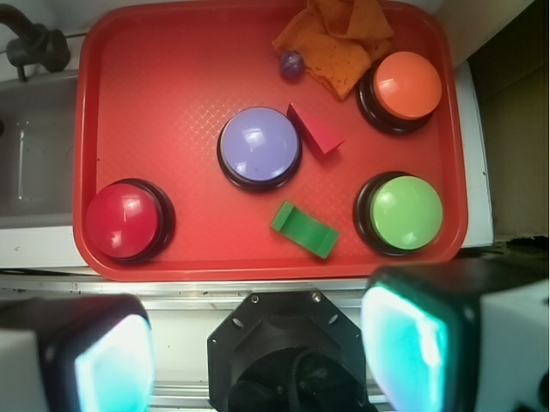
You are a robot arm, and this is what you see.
[request] Where in the image can you see the wedge? Return JSON.
[reply] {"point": [315, 129]}
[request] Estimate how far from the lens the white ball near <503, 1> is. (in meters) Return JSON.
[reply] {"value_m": null}
[request] From this vantage point, how far off is the tray near <155, 103>, in meters? Return JSON.
[reply] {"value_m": 0.301}
[request] Depth to the point at <259, 159>, please. (in meters) Return JSON.
[reply] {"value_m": 0.269}
[request] Camera distance of the purple button, in meters? Return JSON.
[reply] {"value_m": 0.268}
[request] How far off is the point at <174, 347> from the point at <442, 151>, in meters? Return JSON.
[reply] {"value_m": 0.351}
[request] Locate the ball and estimate the distance from the camera (meters). Return JSON.
[reply] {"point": [293, 64], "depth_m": 0.285}
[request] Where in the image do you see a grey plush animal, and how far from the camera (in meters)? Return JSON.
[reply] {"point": null, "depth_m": null}
